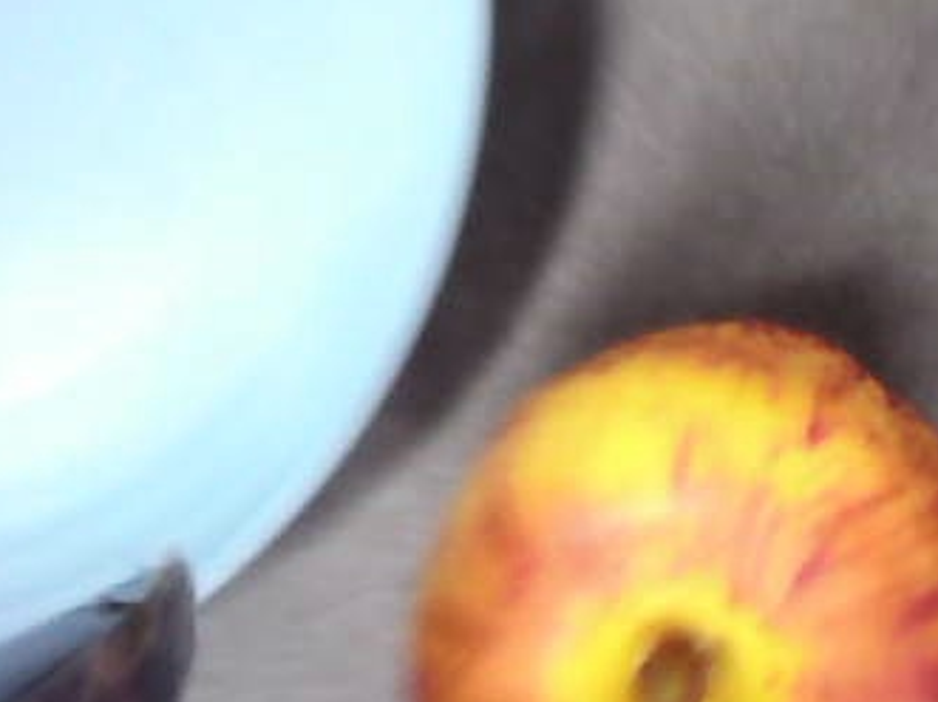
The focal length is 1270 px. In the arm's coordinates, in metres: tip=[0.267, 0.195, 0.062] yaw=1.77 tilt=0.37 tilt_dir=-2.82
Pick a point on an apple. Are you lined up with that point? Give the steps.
Apple: at (721, 652)
Spot straight below the gripper: (641, 596)
Gap right in the image ≈ 0.008 m
Gap up in the image ≈ -0.005 m
Image right, in the arm's axes = (cos(yaw), sin(yaw)) = (cos(1.77), sin(1.77)) = (-0.198, 0.980)
Image up, in the arm's axes = (-sin(yaw), cos(yaw)) = (-0.980, -0.198)
Move = gap right × image right + gap up × image up = 0.008 × (-0.198, 0.980) + (-0.005) × (-0.980, -0.198) = (0.003, 0.009) m
New position = tip + move = (0.267, 0.195) + (0.003, 0.009) = (0.270, 0.204) m
Length of the move = √(0.003² + 0.009²) = 0.009 m
Lined up (within 0.02 m)? 0.009 < 0.02, so yes
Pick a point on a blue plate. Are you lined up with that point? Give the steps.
Blue plate: at (29, 157)
Spot straight below the gripper: (641, 596)
Gap right in the image ≈ -0.093 m
Gap up in the image ≈ 0.053 m
Image right, in the arm's axes = (cos(yaw), sin(yaw)) = (cos(1.77), sin(1.77)) = (-0.198, 0.980)
Image up, in the arm's axes = (-sin(yaw), cos(yaw)) = (-0.980, -0.198)
Move = gap right × image right + gap up × image up = -0.093 × (-0.198, 0.980) + 0.053 × (-0.980, -0.198) = (-0.034, -0.102) m
New position = tip + move = (0.267, 0.195) + (-0.034, -0.102) = (0.233, 0.093) m
Length of the move = √((-0.034)² + (-0.102)²) = 0.108 m
Lined up (within 0.02 m)? 0.108 ≥ 0.02, so no
